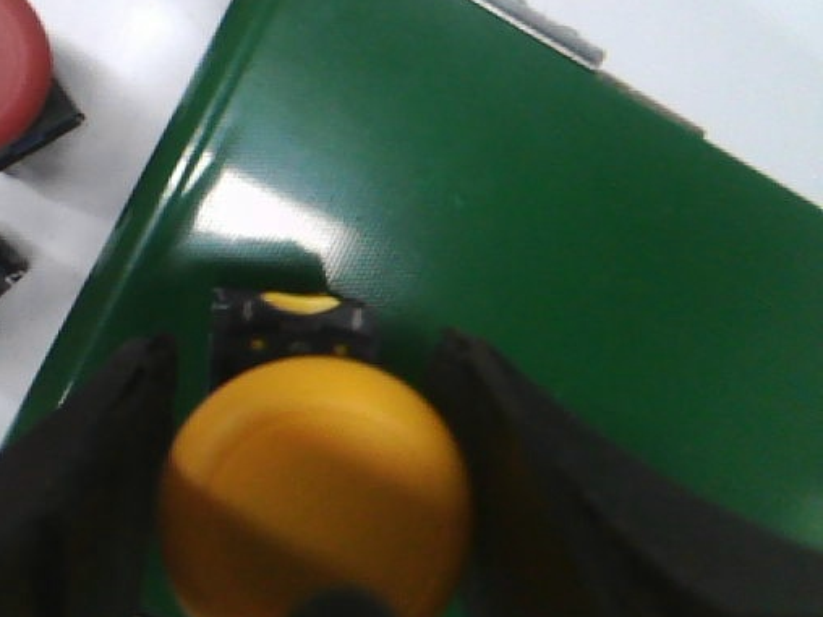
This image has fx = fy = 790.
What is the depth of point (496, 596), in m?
0.10
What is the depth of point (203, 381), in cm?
16.9
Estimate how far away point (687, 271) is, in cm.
19.0
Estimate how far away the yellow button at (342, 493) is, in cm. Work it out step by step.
Physical span ≈ 4.0 cm
Edges: (161, 493), (469, 493)
Apparent span = 469 − 161 = 308 px
Distance = focal length × physical span ÷ apparent span = 790 × 4.0 ÷ 308 = 10.3 cm
